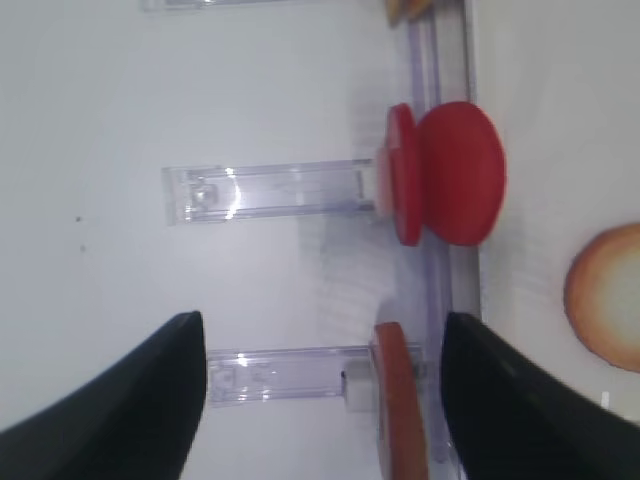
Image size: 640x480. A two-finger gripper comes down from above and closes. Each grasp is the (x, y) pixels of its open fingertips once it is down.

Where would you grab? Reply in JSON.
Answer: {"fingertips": [[351, 199], [452, 148]]}

